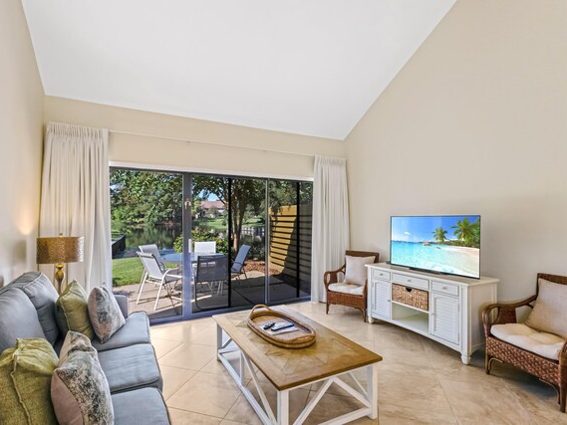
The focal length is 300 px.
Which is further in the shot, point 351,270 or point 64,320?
point 351,270

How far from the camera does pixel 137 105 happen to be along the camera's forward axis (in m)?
3.56

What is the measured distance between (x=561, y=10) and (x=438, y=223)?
2.10 m

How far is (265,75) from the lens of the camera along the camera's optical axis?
3.69m

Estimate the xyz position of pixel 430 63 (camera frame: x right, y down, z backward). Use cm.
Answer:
(178, -181, -375)

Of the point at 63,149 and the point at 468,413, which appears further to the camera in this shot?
the point at 63,149

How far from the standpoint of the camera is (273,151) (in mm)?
4482

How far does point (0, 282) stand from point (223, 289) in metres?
2.55

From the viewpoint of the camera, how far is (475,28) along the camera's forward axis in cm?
331

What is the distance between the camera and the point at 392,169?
432cm

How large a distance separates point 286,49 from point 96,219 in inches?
113

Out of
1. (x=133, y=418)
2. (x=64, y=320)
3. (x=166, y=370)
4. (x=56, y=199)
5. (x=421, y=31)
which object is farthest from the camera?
(x=421, y=31)

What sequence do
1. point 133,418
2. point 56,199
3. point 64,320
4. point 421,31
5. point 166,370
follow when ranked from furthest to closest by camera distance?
point 421,31, point 56,199, point 166,370, point 64,320, point 133,418

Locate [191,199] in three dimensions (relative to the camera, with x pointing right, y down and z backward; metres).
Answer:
(-1.21, -0.17, -3.96)

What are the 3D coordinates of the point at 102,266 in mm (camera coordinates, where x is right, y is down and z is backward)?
(-2043, 605, -3358)

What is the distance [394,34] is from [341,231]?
2.76m

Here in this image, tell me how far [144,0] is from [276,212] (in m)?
2.99

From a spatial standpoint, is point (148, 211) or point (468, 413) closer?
point (468, 413)

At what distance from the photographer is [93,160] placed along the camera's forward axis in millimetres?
3305

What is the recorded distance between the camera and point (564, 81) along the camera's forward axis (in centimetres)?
270

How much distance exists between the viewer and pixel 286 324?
248cm

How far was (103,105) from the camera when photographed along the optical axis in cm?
343

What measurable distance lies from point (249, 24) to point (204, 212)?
2.26 meters
